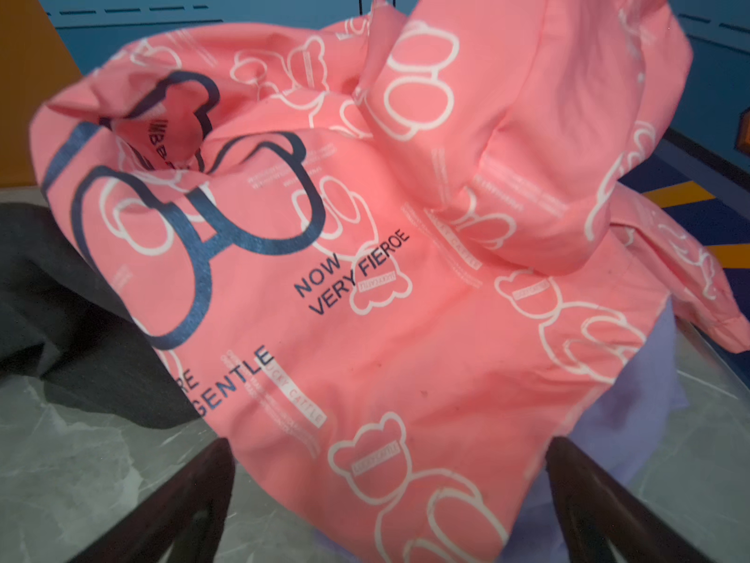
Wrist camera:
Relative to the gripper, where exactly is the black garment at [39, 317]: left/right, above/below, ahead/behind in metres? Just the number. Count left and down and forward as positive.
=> (0.166, -0.001, 0.066)
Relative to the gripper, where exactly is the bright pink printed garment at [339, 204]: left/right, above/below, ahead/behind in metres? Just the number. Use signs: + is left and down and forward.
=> (0.022, -0.047, 0.086)
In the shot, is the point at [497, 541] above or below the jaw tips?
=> below
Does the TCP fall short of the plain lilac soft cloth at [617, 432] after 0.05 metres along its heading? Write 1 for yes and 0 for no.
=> 0
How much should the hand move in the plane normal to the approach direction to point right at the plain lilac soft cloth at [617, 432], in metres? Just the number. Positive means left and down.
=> (-0.101, 0.034)
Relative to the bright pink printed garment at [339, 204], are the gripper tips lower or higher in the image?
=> lower
